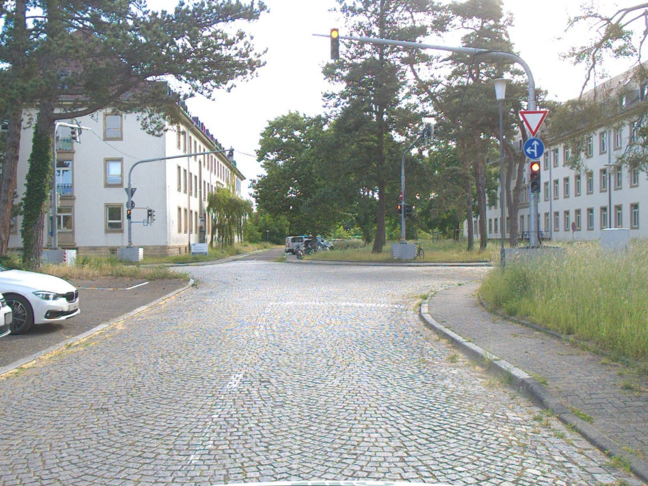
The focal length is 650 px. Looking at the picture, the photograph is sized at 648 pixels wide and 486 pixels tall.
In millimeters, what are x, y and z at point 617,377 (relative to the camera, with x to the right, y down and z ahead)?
(3049, 1331, 6892)

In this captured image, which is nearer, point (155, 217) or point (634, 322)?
point (634, 322)

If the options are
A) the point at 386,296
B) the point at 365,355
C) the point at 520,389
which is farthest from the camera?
the point at 386,296

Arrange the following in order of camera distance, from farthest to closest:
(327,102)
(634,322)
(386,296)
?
1. (327,102)
2. (386,296)
3. (634,322)

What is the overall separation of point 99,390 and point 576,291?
7173mm

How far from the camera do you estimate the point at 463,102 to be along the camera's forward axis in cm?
3895

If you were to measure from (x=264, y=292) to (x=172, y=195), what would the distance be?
121 feet

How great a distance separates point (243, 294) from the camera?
18447 mm

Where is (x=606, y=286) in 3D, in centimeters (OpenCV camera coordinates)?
(404, 59, 948)

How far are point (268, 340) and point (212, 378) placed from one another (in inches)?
106

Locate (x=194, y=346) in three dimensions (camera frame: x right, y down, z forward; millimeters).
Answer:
(-1900, 1447, 9568)

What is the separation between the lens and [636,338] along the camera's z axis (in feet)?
25.6

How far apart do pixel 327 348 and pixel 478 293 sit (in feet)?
28.2

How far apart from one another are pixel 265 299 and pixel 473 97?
938 inches

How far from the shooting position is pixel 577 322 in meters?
9.33

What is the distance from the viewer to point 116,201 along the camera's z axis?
169 feet

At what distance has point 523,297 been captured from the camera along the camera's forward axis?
39.9ft

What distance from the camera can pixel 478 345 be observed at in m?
9.18

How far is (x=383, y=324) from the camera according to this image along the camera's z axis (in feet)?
40.3

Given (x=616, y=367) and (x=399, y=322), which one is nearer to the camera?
(x=616, y=367)

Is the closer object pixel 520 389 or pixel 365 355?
pixel 520 389

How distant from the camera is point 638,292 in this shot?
8.72 m

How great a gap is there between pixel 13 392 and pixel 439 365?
497cm
